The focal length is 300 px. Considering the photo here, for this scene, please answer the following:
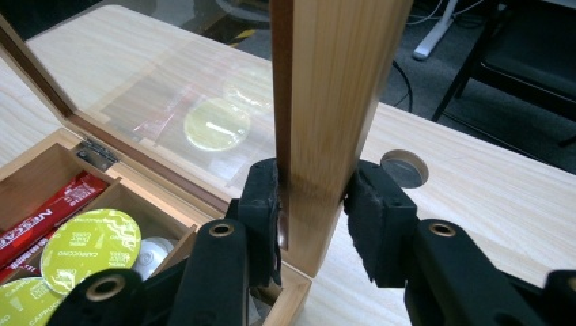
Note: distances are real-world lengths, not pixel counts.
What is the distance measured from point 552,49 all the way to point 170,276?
1.12 m

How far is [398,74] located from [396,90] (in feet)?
0.41

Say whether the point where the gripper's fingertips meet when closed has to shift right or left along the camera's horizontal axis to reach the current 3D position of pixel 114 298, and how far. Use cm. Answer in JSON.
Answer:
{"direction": "left", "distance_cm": 4.1}

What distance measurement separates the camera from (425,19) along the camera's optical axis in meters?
1.67

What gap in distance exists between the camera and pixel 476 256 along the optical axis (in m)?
0.06

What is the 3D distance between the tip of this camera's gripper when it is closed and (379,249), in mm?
42

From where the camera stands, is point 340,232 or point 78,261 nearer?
point 78,261

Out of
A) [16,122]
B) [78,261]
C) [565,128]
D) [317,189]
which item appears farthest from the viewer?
[565,128]

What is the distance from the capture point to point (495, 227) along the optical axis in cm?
27.1

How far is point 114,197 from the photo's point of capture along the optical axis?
0.21 metres

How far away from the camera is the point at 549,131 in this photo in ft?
3.98

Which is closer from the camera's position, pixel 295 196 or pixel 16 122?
pixel 295 196

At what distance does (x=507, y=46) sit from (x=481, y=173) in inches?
29.28

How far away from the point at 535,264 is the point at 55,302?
13.96 inches

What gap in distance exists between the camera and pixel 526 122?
1.24 m

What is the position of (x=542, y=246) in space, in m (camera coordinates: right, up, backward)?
(0.228, -0.075, -0.262)

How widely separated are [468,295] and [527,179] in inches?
13.21

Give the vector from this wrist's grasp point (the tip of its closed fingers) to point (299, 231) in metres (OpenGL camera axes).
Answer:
(-0.004, -0.023, -0.016)

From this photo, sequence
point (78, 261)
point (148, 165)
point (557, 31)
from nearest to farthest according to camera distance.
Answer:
point (78, 261), point (148, 165), point (557, 31)

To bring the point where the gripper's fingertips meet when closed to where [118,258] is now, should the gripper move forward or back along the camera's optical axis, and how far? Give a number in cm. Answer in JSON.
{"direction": "forward", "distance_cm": 6.3}

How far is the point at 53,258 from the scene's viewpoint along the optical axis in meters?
0.17

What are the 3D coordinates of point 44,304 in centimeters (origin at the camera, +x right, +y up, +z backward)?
(-13.5, -7.9, -16.3)

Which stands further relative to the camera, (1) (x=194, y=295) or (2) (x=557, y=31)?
(2) (x=557, y=31)

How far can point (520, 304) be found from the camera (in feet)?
0.16

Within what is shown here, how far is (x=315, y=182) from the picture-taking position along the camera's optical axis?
0.09 m

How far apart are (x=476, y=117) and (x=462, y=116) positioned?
5.8 centimetres

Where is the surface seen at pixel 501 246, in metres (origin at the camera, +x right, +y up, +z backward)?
(0.191, -0.075, -0.261)
